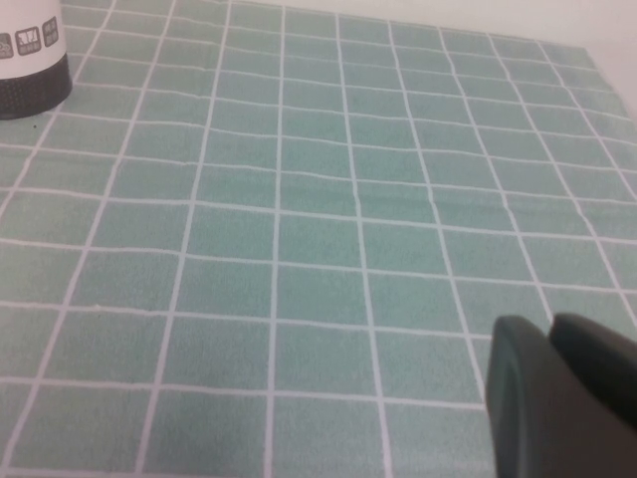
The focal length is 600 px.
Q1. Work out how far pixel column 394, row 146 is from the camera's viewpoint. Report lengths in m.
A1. That's 0.466 metres.

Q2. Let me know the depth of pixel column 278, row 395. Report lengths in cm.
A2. 28.1 centimetres.

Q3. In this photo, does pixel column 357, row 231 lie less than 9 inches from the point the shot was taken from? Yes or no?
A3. no

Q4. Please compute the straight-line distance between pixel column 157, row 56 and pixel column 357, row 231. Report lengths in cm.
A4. Estimated: 25.9 centimetres.

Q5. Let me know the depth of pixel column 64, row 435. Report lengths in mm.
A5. 248 millimetres, roughly.

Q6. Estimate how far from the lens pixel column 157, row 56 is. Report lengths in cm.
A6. Approximately 51.6 centimetres.

